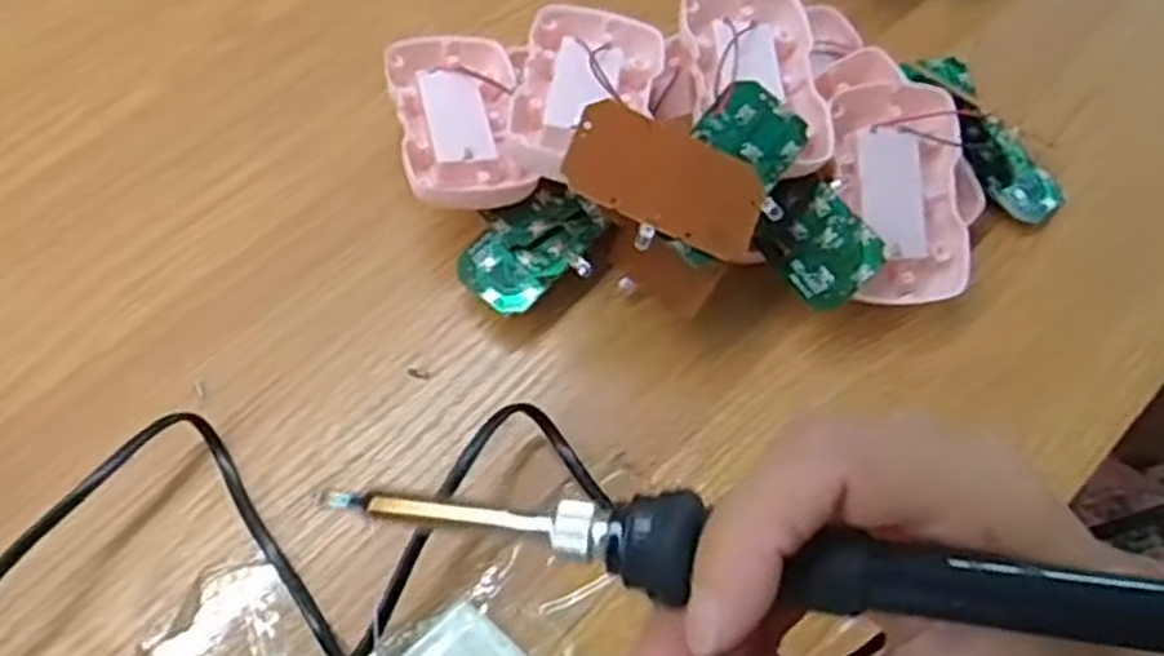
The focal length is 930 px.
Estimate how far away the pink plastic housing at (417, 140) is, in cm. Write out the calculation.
Edges: (442, 36), (478, 210)
True size: about 7.5 cm
Size in the image = sqrt((478 - 442)^2 + (210 - 36)^2) = 178 px
Distance from the camera = focal length * true size / size in the image = 930 * 7.5 / 178 = 39.2 cm
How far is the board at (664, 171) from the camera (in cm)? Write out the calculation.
Edges: (572, 136), (759, 219)
True size: about 7.5 cm
Size in the image = sqrt((759 - 572)^2 + (219 - 136)^2) = 205 px
Distance from the camera = focal length * true size / size in the image = 930 * 7.5 / 205 = 34.0 cm
